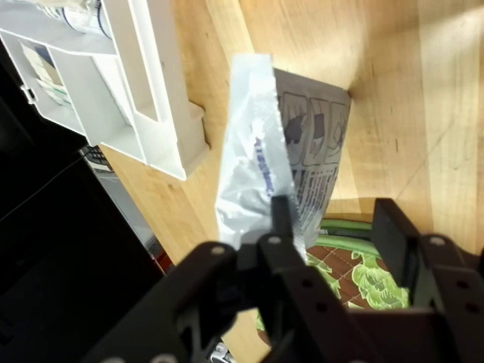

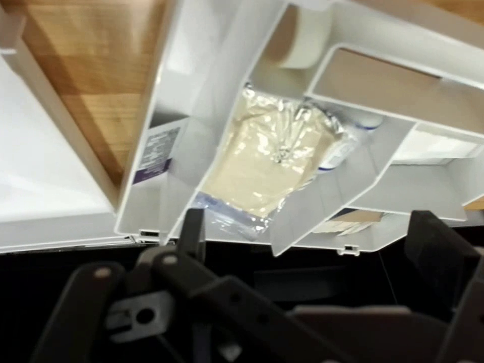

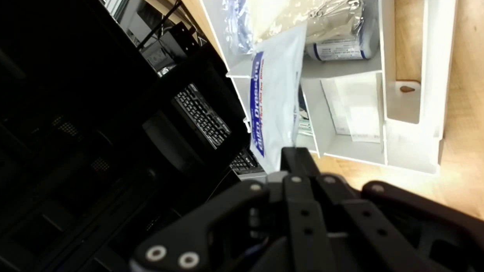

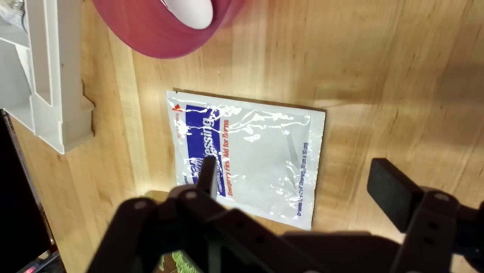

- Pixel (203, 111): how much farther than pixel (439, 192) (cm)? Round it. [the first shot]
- 8 cm
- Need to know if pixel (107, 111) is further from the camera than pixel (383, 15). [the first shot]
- Yes
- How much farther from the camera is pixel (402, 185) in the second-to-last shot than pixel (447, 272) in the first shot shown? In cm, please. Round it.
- 24 cm
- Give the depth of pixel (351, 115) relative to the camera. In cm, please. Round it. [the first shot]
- 23 cm
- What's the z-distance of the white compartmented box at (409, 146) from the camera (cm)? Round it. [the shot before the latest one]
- 25 cm
